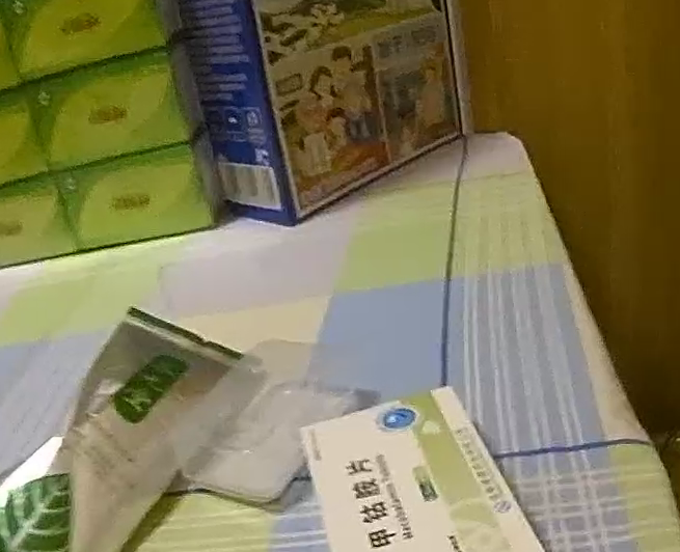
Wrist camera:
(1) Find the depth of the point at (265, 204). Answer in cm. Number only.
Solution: 61
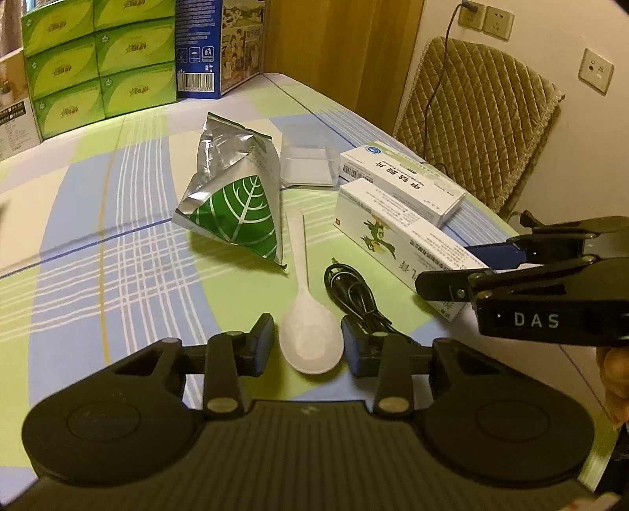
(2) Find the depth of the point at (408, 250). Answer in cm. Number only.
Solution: 19
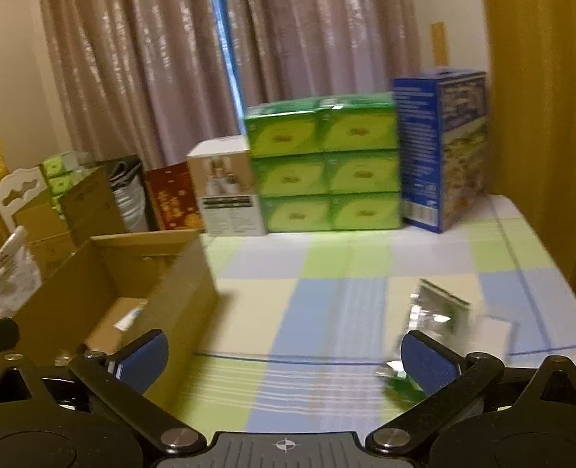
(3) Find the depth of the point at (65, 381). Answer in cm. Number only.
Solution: 7
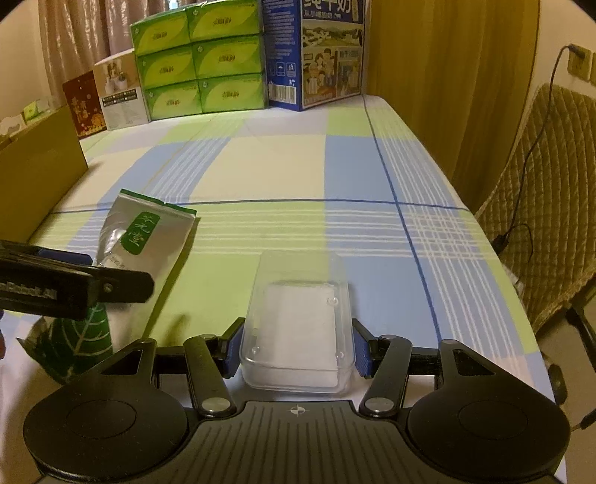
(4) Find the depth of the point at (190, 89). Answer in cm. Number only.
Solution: 45
